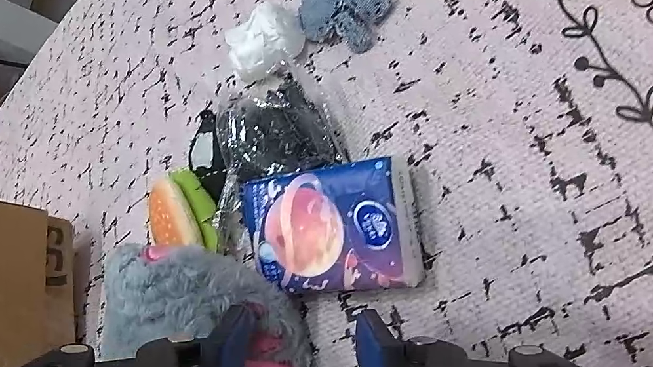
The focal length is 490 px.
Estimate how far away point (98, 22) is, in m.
0.507
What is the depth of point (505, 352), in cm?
16.0
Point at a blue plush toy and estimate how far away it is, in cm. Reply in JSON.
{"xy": [343, 3], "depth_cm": 24.3}
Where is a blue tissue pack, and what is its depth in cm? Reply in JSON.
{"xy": [336, 228], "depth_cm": 19.1}
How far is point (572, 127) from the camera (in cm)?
15.8
